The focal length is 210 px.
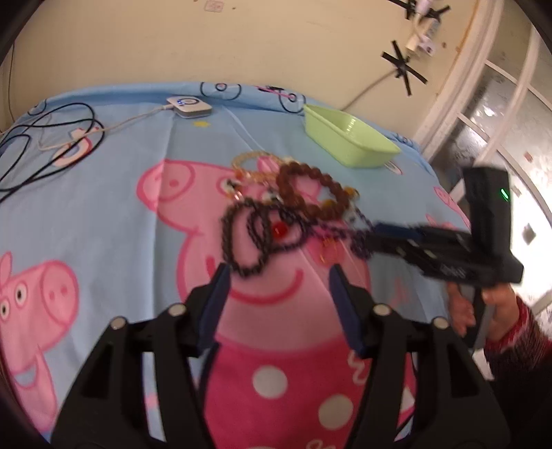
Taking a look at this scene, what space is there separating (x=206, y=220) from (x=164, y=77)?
349 mm

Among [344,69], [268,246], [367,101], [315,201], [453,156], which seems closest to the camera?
[268,246]

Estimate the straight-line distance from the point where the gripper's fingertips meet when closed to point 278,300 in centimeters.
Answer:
3.3

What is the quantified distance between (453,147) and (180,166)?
0.850m

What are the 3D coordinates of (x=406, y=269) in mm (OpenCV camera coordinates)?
(152, 59, 216)

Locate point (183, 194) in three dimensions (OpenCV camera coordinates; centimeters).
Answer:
(-9.2, -2.4, 19.0)

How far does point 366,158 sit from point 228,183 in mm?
234

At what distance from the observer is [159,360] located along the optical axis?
4.8 cm

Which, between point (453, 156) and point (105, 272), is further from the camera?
point (453, 156)

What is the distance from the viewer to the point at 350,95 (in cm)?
46.9

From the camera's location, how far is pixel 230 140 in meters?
0.282

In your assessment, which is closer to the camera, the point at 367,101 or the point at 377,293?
the point at 377,293

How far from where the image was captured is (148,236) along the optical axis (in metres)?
0.148

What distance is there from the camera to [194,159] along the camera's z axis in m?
0.231

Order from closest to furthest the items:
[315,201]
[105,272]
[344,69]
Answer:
[105,272], [315,201], [344,69]

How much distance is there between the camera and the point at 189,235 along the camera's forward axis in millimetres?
164

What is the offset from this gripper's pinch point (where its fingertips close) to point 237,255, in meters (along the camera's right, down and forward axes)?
(-0.033, -0.006, 0.036)

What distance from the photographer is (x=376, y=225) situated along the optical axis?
232 millimetres

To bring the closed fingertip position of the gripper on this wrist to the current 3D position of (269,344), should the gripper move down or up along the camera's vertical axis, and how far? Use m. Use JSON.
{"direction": "down", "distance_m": 0.050}

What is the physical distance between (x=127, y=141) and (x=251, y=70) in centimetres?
29.2

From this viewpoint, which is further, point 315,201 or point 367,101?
point 367,101

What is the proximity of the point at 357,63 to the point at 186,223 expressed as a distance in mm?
529

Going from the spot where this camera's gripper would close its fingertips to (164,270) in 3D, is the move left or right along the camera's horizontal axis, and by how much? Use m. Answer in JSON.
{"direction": "left", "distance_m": 0.083}

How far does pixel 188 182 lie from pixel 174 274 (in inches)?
4.06

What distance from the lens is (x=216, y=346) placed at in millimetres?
116

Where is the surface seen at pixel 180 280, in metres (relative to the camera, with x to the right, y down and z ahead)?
(-0.070, 0.043, 0.137)

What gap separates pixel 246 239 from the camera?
0.588 feet
